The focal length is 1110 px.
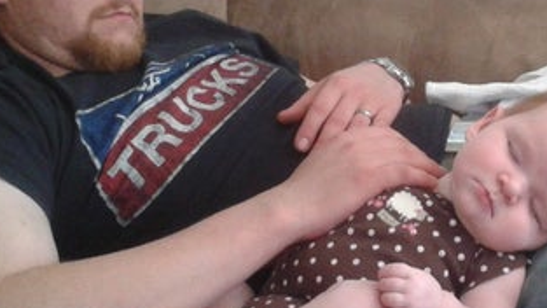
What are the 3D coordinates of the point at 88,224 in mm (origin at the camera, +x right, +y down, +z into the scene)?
(-233, 89, 1433)

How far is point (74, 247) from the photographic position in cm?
145

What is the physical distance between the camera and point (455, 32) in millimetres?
2013

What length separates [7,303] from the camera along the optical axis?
3.87 feet

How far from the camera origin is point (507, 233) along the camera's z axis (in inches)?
52.1

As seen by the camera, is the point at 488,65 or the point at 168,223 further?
the point at 488,65

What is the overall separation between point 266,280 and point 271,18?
0.82 meters

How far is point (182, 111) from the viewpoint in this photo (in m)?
1.53

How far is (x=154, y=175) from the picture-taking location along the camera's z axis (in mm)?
1457

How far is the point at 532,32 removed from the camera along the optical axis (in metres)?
1.99

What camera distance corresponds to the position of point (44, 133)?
1.40 meters

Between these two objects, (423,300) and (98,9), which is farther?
(98,9)

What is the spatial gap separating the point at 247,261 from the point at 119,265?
0.14m

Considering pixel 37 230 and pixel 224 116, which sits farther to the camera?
pixel 224 116

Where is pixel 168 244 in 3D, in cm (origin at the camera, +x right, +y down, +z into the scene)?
(-12, 10, 126)

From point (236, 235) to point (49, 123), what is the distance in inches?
11.9

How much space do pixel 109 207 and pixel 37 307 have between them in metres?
0.27

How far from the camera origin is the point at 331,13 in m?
2.08

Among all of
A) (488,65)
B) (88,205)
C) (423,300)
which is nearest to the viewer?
(423,300)

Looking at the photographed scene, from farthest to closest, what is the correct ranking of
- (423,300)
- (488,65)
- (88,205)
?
1. (488,65)
2. (88,205)
3. (423,300)

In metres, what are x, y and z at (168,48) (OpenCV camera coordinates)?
(-0.16, -0.16, 1.68)

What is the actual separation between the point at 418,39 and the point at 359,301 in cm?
92

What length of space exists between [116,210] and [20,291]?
268 mm
